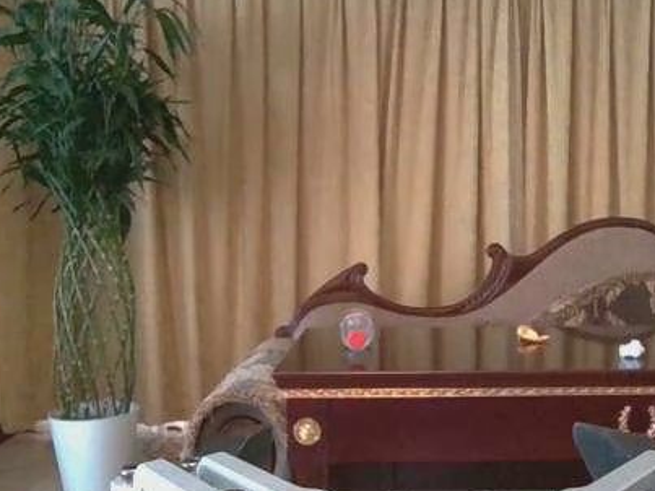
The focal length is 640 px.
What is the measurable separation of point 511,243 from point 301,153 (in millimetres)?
1102

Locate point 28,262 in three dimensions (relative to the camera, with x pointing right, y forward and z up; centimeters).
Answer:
(-145.7, 329.3, -8.9)

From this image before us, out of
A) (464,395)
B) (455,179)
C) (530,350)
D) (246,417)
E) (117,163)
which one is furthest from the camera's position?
(455,179)

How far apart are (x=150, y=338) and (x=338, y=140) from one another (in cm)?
132.9

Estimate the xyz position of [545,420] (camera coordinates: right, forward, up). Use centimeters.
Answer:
(35.3, 99.4, -28.3)

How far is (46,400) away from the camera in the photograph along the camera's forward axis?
10.611 feet

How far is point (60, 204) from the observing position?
8.159 ft

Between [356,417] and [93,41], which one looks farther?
[93,41]

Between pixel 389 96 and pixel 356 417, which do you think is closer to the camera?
pixel 356 417

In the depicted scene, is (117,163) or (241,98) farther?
(241,98)

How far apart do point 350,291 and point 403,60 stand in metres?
1.24

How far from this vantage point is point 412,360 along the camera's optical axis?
1.09 m

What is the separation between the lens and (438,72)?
10.178 feet

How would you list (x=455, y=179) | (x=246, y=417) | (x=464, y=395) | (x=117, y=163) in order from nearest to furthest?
(x=464, y=395)
(x=246, y=417)
(x=117, y=163)
(x=455, y=179)

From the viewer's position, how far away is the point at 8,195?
10.619 feet

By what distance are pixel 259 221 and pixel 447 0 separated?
55.12 inches

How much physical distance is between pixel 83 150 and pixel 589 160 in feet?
7.49

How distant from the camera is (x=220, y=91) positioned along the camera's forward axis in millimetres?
3176

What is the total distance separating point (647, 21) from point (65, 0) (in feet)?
8.50

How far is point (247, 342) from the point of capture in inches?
125.33

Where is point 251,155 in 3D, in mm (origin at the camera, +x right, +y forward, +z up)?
(-360, 3174, 431)

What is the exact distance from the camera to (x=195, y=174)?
3191 millimetres

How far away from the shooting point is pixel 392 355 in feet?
3.75
